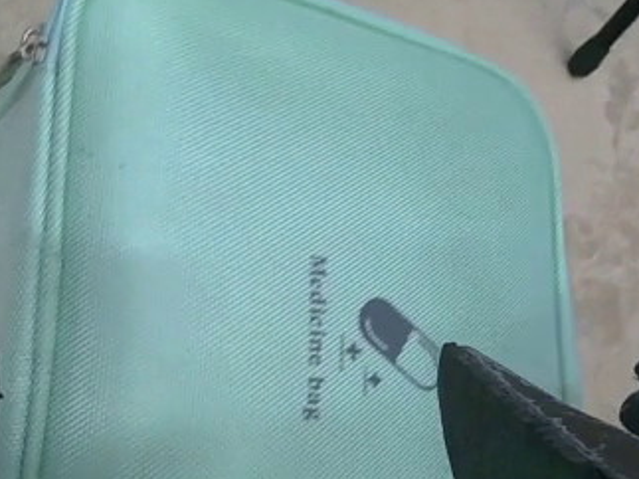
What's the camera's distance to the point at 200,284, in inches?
8.9
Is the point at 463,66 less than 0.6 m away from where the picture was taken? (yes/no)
Yes.
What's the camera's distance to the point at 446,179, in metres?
0.294
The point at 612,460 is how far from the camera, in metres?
0.091
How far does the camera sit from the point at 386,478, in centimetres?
25.1
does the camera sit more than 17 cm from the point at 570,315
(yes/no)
Yes.
